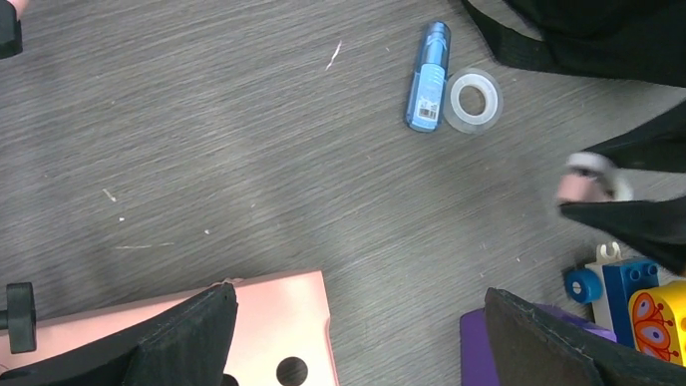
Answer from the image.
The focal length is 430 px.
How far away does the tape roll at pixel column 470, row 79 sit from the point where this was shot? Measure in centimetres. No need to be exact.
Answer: about 34 centimetres
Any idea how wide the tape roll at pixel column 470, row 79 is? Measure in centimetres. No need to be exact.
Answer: about 4 centimetres
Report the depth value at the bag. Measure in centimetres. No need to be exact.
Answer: about 31 centimetres
